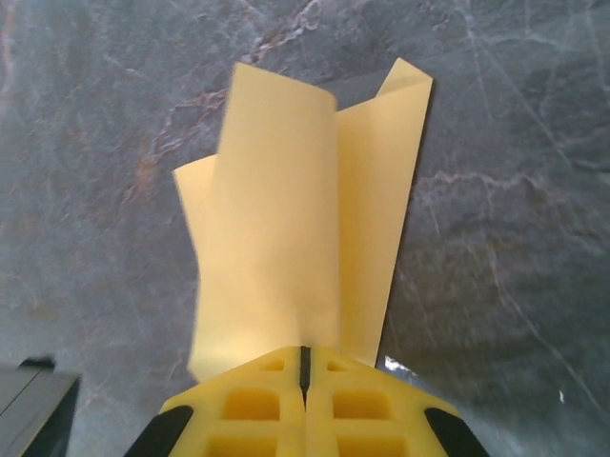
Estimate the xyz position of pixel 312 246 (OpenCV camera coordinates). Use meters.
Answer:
(0.001, 0.005, 0.083)

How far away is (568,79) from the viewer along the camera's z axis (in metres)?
0.064

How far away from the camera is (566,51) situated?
0.063 metres

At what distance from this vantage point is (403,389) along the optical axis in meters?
0.069

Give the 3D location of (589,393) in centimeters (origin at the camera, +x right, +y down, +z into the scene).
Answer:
(5.5, 3.3, 7.2)

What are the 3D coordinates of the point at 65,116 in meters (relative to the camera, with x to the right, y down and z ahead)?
(-0.106, -0.048, 0.161)

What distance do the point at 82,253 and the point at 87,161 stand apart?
4.9 centimetres

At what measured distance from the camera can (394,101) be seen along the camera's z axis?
0.266 feet

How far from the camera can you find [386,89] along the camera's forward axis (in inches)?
3.21

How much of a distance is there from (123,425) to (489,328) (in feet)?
0.651

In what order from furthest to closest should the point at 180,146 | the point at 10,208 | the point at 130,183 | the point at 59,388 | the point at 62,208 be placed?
the point at 10,208
the point at 62,208
the point at 130,183
the point at 180,146
the point at 59,388

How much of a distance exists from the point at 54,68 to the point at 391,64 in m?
0.151

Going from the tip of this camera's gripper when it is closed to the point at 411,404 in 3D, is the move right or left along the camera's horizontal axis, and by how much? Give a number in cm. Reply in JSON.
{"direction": "right", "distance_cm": 1.8}

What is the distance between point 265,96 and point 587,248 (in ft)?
0.239

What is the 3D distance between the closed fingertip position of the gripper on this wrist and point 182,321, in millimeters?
71

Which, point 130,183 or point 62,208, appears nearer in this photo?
point 130,183

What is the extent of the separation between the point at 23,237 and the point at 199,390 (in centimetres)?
21.1

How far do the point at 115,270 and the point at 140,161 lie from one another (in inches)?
2.25

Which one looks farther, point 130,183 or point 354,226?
point 130,183

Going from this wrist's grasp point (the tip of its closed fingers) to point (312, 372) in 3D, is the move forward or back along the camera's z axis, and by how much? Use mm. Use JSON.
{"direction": "back", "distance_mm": 17}

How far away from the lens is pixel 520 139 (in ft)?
0.229

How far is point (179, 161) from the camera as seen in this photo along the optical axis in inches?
4.92

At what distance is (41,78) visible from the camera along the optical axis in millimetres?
165

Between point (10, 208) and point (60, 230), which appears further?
point (10, 208)

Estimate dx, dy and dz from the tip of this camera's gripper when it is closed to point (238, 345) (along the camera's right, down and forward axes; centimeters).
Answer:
(-2.1, 0.0, 1.6)

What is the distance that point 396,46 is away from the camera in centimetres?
7.9

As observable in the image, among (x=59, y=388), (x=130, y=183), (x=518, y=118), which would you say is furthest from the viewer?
(x=130, y=183)
